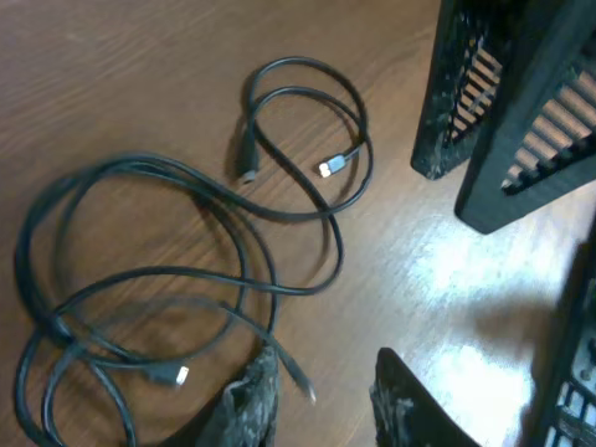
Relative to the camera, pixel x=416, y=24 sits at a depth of 20.2 inches.
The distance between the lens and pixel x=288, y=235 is 14.1 inches.
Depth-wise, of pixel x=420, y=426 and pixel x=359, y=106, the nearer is pixel x=420, y=426.
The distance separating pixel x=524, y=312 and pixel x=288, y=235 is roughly 10.3 inches.
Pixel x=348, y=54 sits 18.1 inches from the camera.
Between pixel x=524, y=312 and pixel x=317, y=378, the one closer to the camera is pixel x=317, y=378.
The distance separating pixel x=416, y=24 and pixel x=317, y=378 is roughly 17.8 inches.
